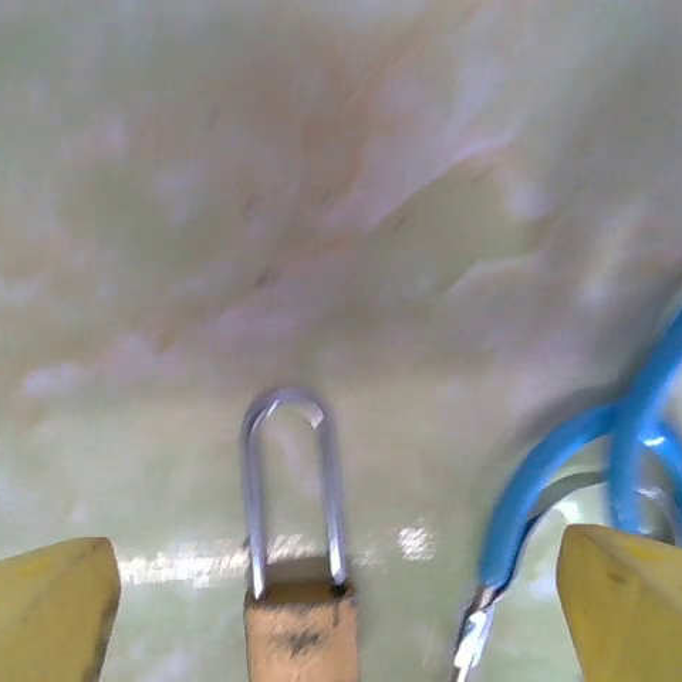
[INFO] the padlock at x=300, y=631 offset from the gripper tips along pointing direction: 30 millimeters
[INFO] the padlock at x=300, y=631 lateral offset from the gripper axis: left 9 millimeters
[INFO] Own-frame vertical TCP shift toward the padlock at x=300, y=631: down
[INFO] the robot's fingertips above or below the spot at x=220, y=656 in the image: above
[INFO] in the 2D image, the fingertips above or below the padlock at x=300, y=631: above
